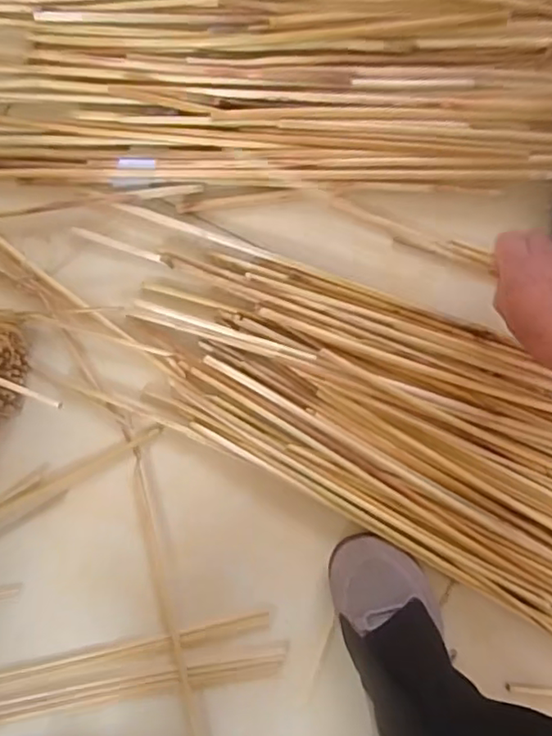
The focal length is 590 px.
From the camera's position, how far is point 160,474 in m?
0.57

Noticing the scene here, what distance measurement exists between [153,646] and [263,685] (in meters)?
0.12

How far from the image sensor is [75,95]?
2.002 feet

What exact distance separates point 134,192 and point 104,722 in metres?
0.54

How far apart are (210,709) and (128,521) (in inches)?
8.08

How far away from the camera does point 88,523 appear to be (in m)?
0.58

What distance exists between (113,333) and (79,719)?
407 millimetres

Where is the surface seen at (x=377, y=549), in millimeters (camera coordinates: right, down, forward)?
(96, 177, 551)

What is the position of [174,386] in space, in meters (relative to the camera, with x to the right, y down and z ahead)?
(-0.101, 0.021, 0.580)

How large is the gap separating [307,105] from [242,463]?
13.48 inches

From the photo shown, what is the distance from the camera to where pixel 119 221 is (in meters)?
0.60

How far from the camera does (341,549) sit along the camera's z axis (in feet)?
1.82

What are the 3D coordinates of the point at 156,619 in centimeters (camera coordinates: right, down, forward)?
(-12.2, 25.4, 56.3)

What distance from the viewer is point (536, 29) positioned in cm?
60.7

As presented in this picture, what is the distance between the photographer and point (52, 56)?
615 millimetres

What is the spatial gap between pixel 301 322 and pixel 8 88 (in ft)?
1.22

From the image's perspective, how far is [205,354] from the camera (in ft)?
1.90

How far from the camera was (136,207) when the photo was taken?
603mm
